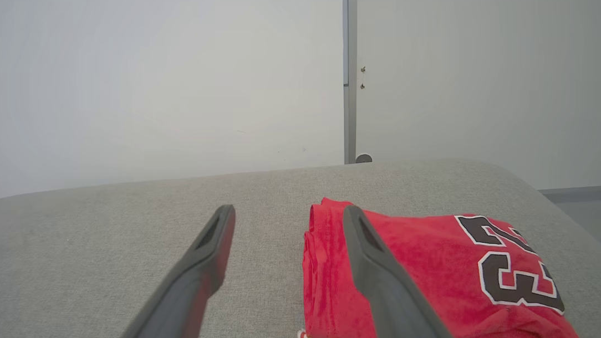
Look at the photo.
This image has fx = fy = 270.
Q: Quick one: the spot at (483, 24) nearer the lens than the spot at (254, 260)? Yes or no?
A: no
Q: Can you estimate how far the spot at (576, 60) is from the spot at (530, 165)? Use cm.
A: 28.5 cm
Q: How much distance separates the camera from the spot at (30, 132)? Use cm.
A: 66.1 cm
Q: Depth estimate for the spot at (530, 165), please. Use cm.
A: 78.8 cm
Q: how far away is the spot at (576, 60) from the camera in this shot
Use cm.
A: 65.7 cm
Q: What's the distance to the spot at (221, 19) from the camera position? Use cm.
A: 54.4 cm
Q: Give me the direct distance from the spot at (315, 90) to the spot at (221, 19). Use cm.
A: 24.2 cm
